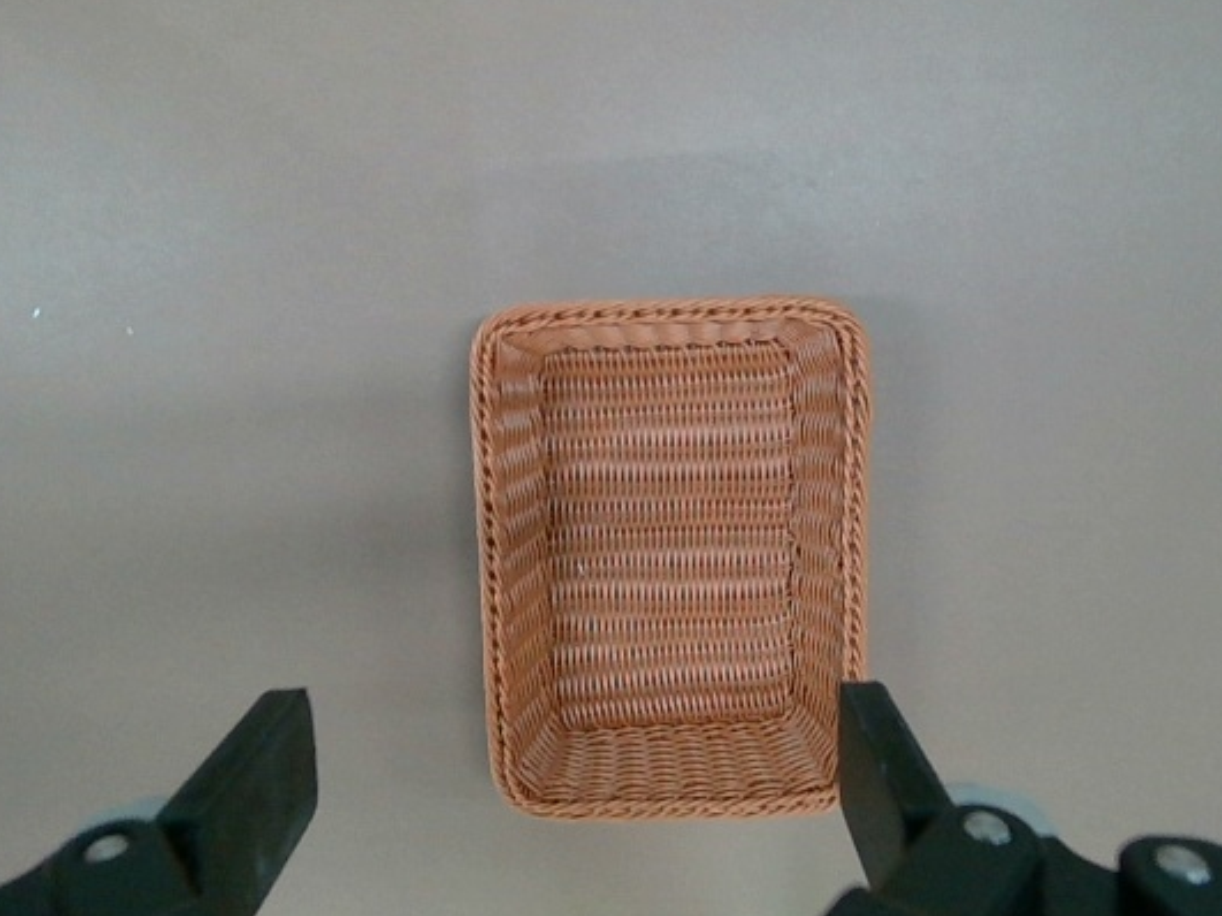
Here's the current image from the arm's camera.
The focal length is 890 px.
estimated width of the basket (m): 0.240
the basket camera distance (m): 0.600
